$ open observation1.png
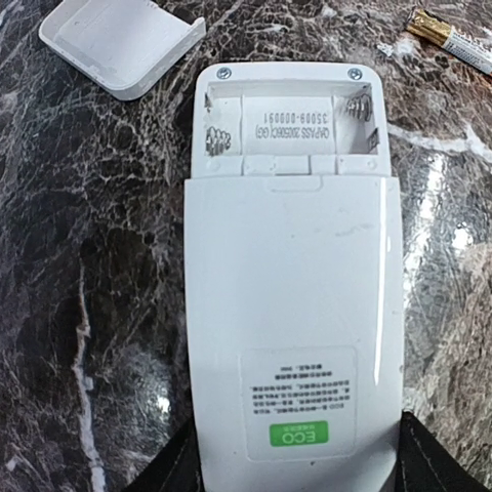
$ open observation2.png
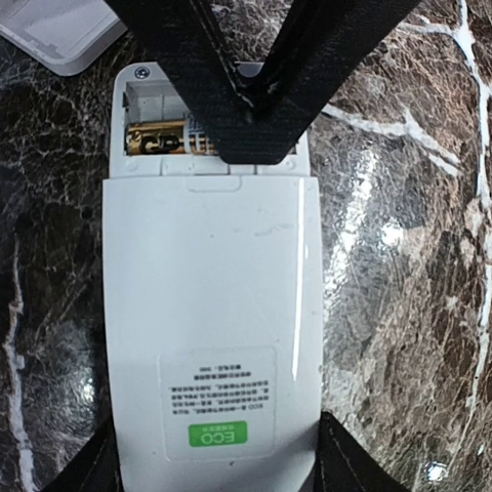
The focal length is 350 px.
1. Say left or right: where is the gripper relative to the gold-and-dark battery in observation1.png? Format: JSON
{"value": "left"}
